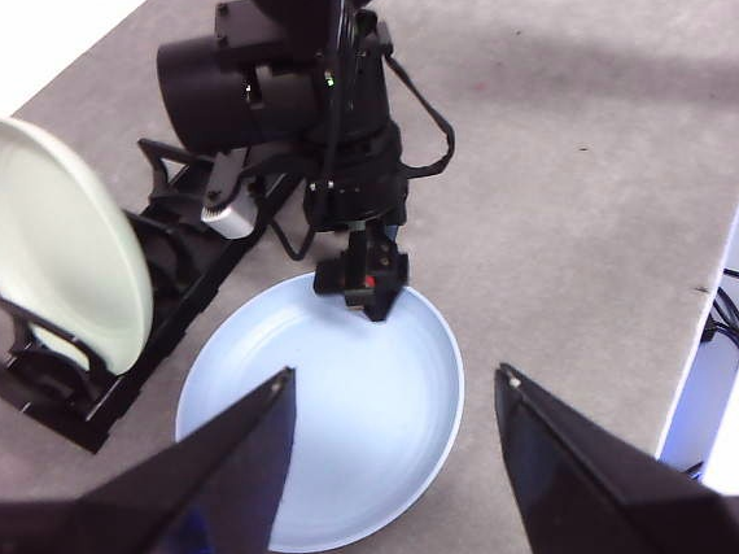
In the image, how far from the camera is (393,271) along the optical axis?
408 millimetres

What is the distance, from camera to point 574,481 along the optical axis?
0.089 m

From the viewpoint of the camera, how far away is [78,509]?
0.190 feet

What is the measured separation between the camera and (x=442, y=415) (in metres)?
0.388

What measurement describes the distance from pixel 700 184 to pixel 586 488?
446 mm

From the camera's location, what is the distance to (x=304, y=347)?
454 millimetres

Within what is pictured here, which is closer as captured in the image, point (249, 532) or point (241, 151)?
point (249, 532)

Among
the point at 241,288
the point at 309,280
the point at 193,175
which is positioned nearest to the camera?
the point at 309,280

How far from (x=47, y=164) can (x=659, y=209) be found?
0.447 m

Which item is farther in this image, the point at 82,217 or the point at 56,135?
the point at 56,135

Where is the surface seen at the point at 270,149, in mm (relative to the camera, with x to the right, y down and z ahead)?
(-63, -80, 374)

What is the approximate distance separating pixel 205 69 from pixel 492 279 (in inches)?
9.93

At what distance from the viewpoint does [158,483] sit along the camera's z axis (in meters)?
0.084

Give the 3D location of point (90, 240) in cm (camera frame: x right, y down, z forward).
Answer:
(-19.8, -2.6, 42.9)

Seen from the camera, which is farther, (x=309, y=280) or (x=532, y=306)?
(x=309, y=280)

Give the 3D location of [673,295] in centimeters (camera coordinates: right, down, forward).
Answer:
(21.4, 1.3, 40.8)

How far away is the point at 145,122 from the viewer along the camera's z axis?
0.667 m

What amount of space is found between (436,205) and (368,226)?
11.5 cm

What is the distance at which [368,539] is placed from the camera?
369 mm

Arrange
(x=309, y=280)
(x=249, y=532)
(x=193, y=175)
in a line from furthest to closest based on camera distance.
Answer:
(x=193, y=175), (x=309, y=280), (x=249, y=532)

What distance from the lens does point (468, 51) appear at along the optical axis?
61.0cm

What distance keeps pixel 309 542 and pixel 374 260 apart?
181mm

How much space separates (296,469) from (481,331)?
0.161 meters
